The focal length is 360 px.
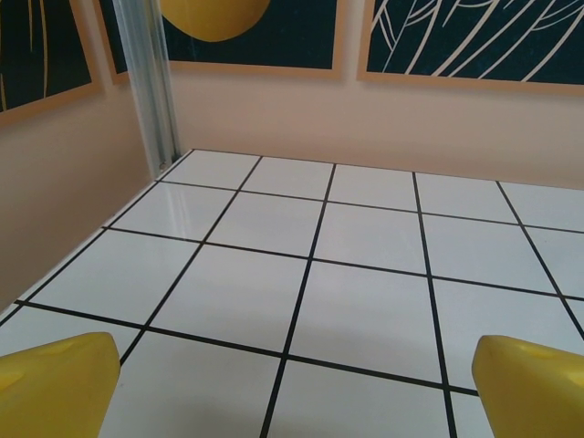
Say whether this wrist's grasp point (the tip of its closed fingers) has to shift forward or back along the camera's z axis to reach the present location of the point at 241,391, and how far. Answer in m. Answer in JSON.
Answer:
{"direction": "forward", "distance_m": 0.118}

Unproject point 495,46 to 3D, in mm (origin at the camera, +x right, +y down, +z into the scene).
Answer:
(226, -191, 392)

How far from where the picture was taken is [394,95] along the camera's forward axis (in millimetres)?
439

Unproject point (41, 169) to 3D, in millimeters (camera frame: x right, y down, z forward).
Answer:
(-234, -49, 336)

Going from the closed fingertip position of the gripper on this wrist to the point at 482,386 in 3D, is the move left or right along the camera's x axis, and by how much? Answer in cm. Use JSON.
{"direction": "right", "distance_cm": 4.7}

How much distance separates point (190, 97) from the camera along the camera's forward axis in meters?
0.495

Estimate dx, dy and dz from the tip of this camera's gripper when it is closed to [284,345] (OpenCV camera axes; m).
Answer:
(-0.005, 0.048, 0.146)

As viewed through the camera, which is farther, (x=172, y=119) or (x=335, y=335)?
(x=172, y=119)

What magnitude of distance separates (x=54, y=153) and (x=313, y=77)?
300mm

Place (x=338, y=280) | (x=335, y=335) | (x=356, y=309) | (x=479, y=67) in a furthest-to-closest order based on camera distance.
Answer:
(x=479, y=67), (x=338, y=280), (x=356, y=309), (x=335, y=335)

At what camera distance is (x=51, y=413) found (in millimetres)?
70

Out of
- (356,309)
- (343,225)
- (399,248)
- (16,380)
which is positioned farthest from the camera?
(343,225)

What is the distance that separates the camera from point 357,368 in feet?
0.741

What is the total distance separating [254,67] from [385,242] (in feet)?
0.920

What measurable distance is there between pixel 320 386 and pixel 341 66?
1.194ft

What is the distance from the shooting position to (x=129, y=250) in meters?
0.321

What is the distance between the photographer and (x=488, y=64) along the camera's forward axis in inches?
15.83

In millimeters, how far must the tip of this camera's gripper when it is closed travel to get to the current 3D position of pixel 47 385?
54

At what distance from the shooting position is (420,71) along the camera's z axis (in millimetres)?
420

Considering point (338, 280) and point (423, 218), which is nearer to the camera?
point (338, 280)

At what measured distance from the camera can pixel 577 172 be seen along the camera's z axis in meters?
0.440

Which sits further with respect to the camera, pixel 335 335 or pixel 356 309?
pixel 356 309

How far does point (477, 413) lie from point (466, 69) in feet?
1.190

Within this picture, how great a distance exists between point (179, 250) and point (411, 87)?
0.326 meters

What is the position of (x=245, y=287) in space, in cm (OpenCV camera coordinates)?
(-3.5, 5.2, 28.3)

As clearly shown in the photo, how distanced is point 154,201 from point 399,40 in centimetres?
32.9

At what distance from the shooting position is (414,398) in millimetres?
210
